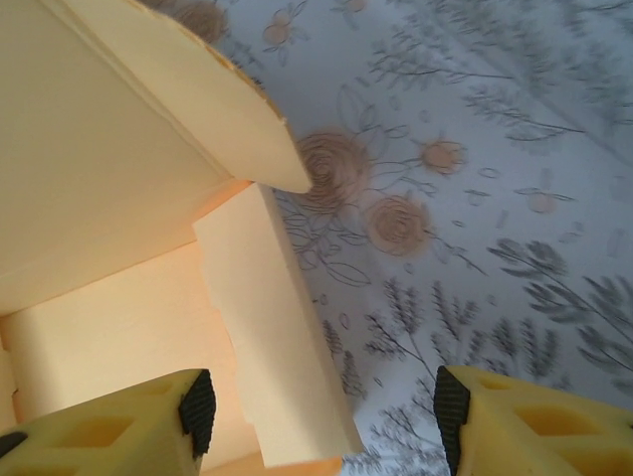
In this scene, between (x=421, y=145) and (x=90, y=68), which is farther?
(x=421, y=145)

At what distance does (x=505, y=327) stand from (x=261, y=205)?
0.115 m

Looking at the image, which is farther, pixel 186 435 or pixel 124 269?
pixel 124 269

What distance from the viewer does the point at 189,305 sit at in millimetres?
183

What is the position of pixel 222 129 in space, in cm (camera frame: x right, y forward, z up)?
(-2.2, 9.2, 2.5)

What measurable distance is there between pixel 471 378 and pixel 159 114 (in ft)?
0.299

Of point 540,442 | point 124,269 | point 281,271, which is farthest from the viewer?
point 124,269

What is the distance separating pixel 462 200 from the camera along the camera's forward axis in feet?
0.579

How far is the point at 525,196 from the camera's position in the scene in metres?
0.173

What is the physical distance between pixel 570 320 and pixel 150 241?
0.593ft

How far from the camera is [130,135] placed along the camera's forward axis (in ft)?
0.315

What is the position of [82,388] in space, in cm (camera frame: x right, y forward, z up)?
(-10.9, 18.3, -7.0)

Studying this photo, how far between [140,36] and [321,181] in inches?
4.94

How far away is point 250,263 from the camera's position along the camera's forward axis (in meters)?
0.145

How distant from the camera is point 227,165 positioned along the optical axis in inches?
4.82

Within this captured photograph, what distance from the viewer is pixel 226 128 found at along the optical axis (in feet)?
0.295

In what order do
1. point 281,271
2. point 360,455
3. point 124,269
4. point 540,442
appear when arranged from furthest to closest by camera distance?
1. point 124,269
2. point 360,455
3. point 281,271
4. point 540,442

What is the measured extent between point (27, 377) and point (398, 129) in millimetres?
212

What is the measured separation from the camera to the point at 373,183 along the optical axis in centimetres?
18.2

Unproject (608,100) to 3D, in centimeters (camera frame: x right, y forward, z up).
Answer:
(13.3, 17.6, 6.3)

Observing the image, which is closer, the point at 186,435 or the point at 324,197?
the point at 186,435

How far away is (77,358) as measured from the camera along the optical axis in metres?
0.185

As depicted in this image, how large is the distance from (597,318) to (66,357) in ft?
0.785
